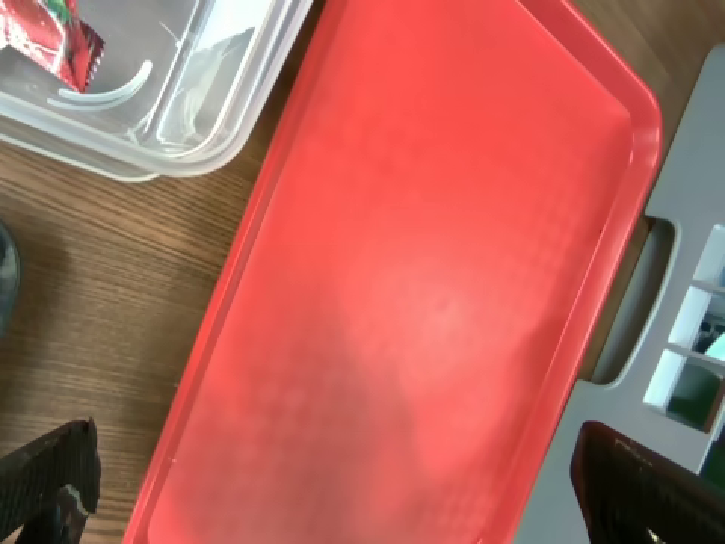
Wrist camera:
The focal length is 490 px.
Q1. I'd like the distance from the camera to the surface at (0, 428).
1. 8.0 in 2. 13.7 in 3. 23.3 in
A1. 1

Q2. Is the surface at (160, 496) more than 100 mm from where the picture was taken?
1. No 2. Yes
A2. 2

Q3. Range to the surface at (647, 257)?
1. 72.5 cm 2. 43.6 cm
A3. 2

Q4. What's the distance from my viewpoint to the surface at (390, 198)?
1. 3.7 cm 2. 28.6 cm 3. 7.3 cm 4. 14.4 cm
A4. 2

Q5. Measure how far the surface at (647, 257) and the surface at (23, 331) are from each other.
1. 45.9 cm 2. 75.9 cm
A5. 1

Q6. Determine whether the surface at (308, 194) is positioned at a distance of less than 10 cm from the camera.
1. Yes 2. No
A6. 2

